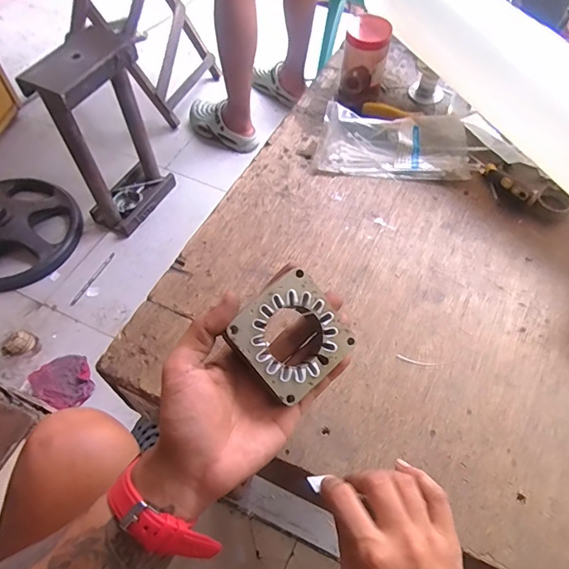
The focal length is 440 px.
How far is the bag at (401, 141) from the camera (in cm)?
54.8
